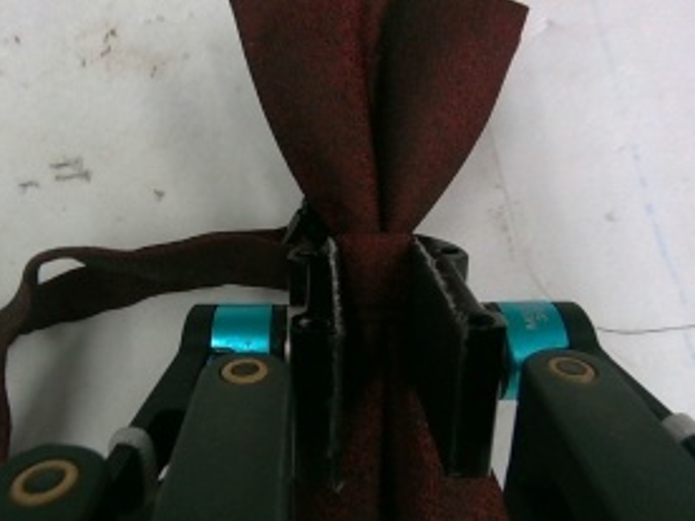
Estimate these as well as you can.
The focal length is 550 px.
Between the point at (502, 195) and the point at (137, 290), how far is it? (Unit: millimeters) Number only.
88
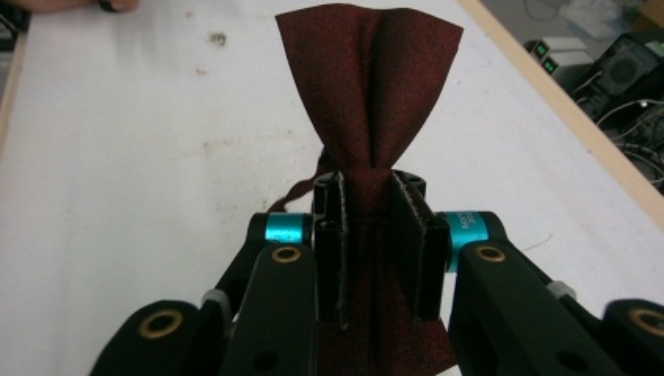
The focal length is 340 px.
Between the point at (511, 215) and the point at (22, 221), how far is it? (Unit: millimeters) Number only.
359
